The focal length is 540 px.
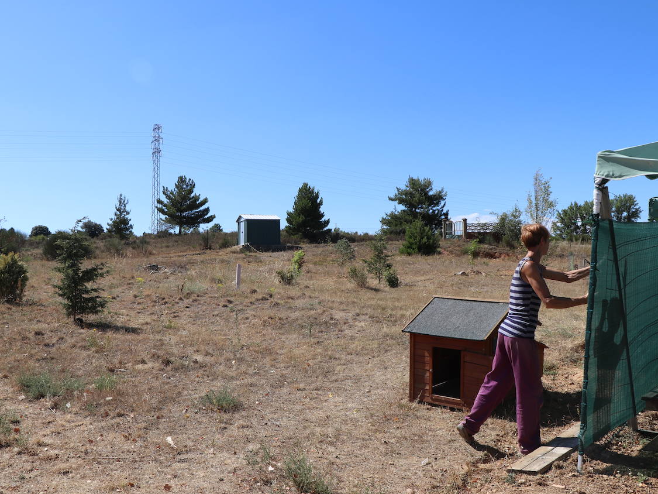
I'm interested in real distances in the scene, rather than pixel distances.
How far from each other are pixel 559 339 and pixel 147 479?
737 centimetres

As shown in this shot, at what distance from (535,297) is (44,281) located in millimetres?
17554

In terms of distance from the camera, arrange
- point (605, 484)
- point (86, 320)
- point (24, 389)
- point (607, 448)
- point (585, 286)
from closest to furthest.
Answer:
point (605, 484), point (607, 448), point (24, 389), point (86, 320), point (585, 286)

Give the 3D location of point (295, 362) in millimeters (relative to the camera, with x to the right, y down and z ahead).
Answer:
(-519, 1760, 8233)

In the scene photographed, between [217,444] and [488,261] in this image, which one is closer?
[217,444]

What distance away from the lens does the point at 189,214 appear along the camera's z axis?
4793 cm

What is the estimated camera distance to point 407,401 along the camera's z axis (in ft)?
19.8

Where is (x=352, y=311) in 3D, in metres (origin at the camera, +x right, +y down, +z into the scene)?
(0.53, 1.47, 12.46)

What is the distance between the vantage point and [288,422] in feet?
18.2

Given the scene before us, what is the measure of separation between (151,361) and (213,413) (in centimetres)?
281

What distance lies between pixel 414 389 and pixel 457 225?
40.8 metres

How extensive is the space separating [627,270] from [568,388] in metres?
2.88

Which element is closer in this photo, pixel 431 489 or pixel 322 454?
pixel 431 489

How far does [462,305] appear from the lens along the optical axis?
19.3 feet

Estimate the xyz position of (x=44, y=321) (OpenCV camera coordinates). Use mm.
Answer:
(-5962, 1554, 11152)

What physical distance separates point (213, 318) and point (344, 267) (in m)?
13.1

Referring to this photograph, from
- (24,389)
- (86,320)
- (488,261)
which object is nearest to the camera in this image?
(24,389)

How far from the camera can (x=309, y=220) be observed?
45.3 m

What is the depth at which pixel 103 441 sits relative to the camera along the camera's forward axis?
4.98 m

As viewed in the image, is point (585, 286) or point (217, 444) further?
point (585, 286)

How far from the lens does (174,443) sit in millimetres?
4948

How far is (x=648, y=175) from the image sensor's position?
3710mm

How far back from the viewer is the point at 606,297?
367 centimetres
